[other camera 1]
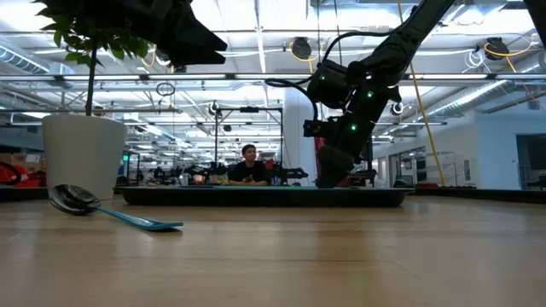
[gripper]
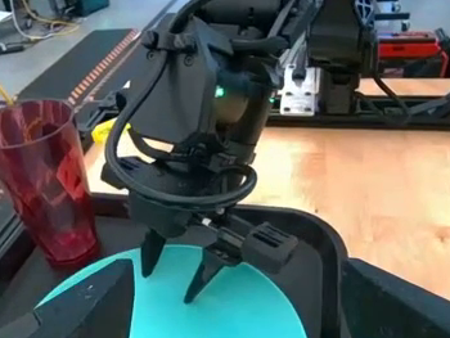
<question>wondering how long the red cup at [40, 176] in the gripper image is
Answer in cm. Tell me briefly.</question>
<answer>17.1 cm, roughly.</answer>
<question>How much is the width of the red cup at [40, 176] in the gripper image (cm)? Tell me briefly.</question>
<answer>Something like 7.3 cm.</answer>
